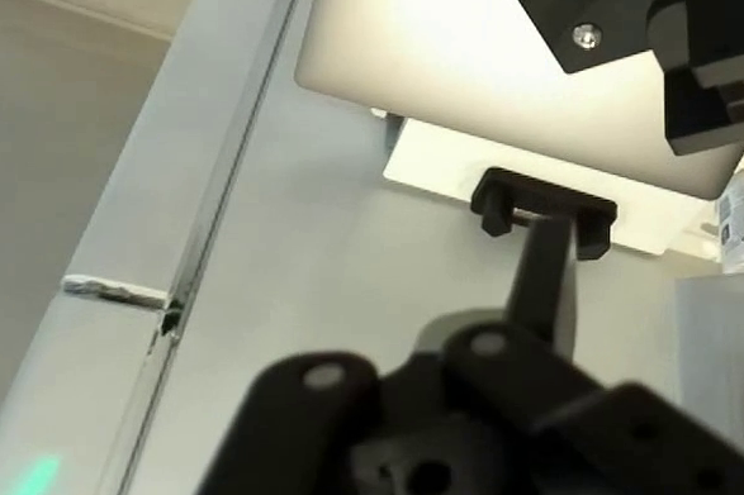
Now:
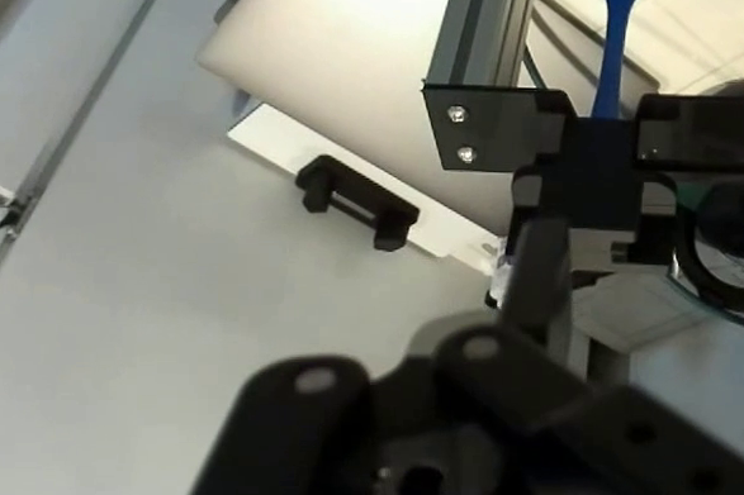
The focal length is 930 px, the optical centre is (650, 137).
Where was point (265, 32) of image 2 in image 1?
[355, 19]
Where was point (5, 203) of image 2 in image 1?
[163, 305]
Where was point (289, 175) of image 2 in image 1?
[463, 203]
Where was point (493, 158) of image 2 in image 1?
[621, 27]
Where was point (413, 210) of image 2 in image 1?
[610, 205]
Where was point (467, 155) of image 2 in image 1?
[586, 37]
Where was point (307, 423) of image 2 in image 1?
on the gripper
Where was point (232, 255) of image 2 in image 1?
[420, 305]
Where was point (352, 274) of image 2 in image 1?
hidden
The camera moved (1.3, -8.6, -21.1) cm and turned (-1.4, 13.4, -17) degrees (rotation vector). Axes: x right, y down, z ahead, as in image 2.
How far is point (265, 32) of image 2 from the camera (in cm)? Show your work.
Same point in image 1: (355, 19)
Lens distortion: small
Without the rotation = (355, 19) rotated by (1.4, -13.4, 17) degrees = (152, -142)
Disparity in y = -142 − 32 = -174 px
Pixels from centre = -142 − 137 = -279 px
Depth = (focal length × move down − pixels from centre × move ahead) / disparity = (930 × (-8.6) − (-279) × (-21.1)) / (-174) = (-7998 − 5886.9) / (-174) = -13884.9 / (-174) = 79.8 cm
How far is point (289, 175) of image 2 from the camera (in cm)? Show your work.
Same point in image 1: (463, 203)
Lens distortion: small
Without the rotation = (463, 203) rotated by (1.4, -13.4, 17) degrees = (215, 89)
Disparity in y = 89 − 175 = -86 px
Pixels from centre = 89 − 137 = -48 px
Depth = (focal length × move down − pixels from centre × move ahead) / disparity = (930 × (-8.6) − (-48) × (-21.1)) / (-86) = (-7998 − 1012.8) / (-86) = -9010.8 / (-86) = 104.8 cm
